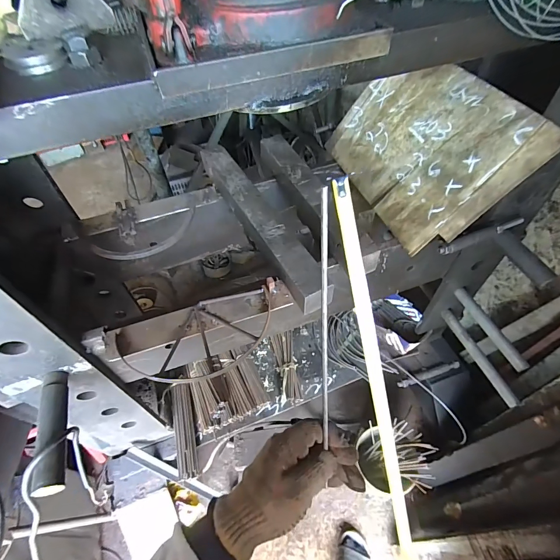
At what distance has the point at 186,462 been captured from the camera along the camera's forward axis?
0.851 metres

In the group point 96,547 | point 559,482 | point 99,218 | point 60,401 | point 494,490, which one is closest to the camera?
point 60,401

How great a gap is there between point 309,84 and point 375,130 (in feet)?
1.058

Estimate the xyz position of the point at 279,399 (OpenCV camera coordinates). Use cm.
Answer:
(-0.1, 35.0, 97.6)

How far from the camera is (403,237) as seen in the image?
57.8 cm

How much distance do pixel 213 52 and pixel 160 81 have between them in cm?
6.4

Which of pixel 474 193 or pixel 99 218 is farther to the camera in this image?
pixel 99 218

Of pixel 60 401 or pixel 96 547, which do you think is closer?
pixel 60 401

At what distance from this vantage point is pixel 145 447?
3.302 ft

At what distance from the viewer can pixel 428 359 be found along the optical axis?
101.7 cm

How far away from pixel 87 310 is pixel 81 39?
586 mm

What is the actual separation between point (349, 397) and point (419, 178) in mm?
879

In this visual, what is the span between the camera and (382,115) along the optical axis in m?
0.656

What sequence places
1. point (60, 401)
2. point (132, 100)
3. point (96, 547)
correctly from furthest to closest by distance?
1. point (96, 547)
2. point (60, 401)
3. point (132, 100)

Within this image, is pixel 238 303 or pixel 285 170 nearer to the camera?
pixel 238 303

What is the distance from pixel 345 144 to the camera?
2.358 ft

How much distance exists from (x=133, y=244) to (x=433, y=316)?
28.97 inches

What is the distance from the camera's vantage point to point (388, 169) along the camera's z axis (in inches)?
24.56

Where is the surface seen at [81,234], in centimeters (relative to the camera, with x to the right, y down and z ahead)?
(-38.0, -8.8, 64.2)

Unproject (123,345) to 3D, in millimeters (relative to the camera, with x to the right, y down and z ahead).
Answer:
(-219, 91, 471)

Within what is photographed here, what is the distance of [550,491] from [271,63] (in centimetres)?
102.2

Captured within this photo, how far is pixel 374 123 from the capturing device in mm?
668

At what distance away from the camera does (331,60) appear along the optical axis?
348 mm
